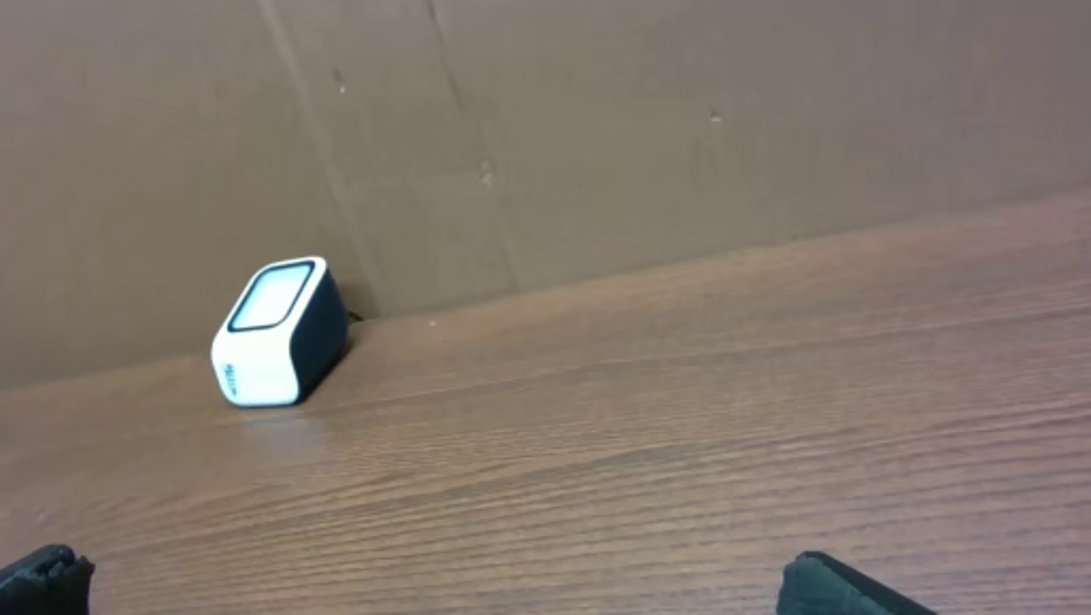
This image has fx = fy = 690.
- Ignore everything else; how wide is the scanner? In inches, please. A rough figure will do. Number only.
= 5
